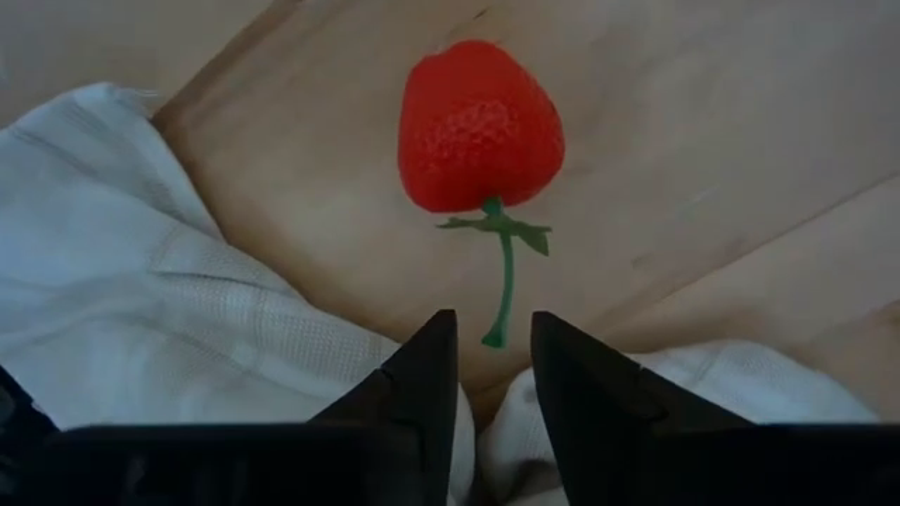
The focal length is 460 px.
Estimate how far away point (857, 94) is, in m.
0.125
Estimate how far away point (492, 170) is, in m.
0.100
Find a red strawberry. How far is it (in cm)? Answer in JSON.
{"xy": [480, 127], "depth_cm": 9.5}
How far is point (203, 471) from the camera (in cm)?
3.5
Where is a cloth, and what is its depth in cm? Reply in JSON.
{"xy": [127, 281], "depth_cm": 12.3}
